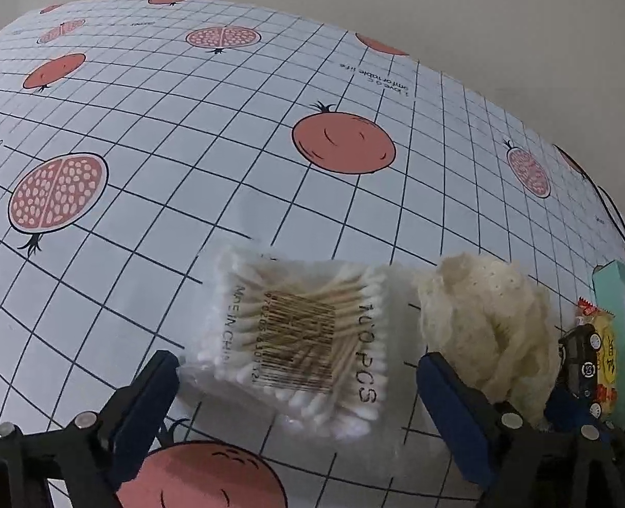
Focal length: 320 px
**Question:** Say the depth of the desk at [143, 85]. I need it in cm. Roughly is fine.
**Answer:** 19cm

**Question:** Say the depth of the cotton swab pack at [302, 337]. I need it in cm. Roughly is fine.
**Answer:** 10cm

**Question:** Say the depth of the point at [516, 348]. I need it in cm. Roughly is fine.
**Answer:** 11cm

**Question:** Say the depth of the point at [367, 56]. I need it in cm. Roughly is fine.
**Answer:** 27cm

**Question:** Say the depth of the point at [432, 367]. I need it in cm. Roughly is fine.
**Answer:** 10cm

